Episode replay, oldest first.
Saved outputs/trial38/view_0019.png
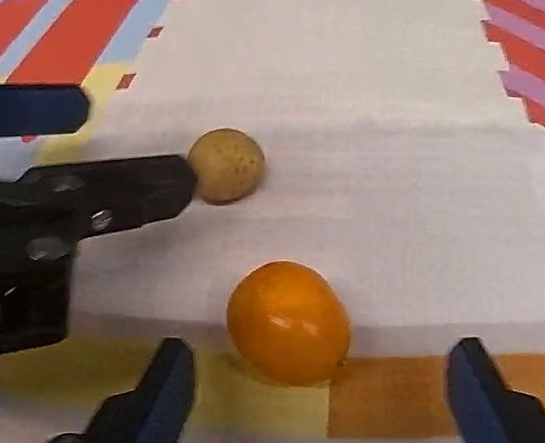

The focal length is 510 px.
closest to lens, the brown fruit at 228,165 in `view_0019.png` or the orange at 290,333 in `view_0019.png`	The orange.
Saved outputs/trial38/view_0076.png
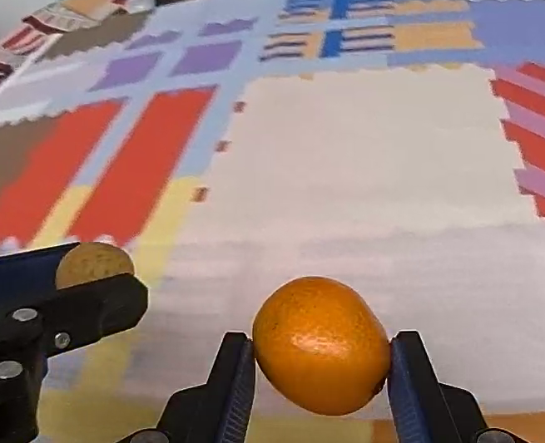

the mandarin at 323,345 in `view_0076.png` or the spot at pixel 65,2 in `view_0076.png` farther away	The spot at pixel 65,2 in `view_0076.png`.
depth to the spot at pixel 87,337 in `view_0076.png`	14.5 cm.
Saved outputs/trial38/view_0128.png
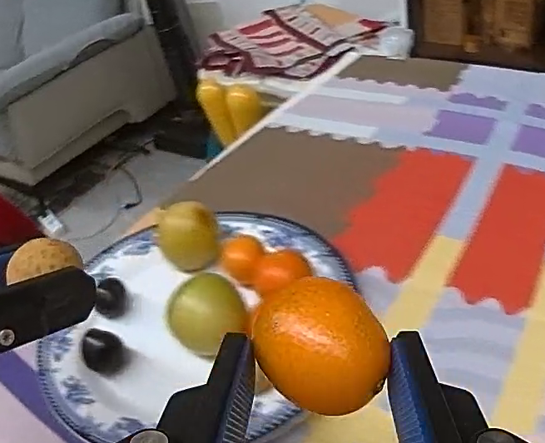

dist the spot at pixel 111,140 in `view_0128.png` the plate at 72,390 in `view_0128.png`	217.4 cm.
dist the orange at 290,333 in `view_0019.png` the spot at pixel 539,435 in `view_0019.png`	6.4 cm.
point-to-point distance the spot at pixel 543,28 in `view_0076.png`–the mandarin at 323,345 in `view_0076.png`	40.0 cm.
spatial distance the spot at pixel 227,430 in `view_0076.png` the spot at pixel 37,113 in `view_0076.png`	46.8 cm.
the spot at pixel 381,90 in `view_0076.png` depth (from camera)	35.2 cm.
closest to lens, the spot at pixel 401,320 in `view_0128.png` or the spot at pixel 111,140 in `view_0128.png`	The spot at pixel 401,320 in `view_0128.png`.
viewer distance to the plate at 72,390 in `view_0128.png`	28.5 cm.
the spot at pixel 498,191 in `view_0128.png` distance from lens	39.9 cm.
